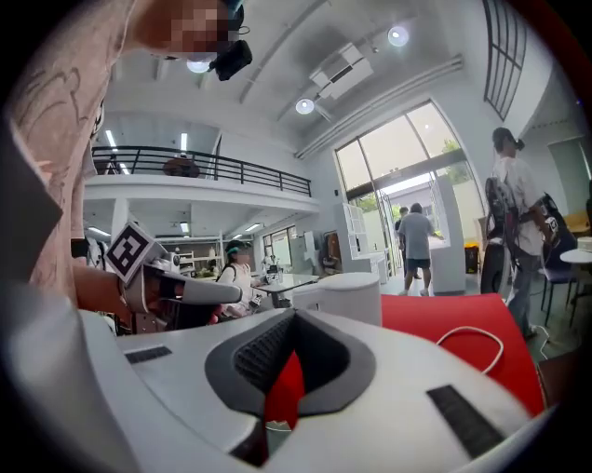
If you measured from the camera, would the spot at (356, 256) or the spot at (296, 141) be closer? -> the spot at (356, 256)
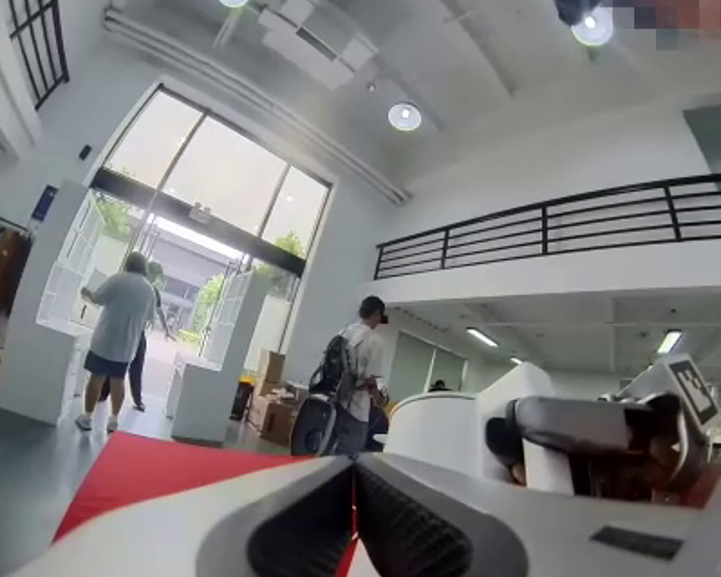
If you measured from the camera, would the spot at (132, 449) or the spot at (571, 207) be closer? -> the spot at (132, 449)
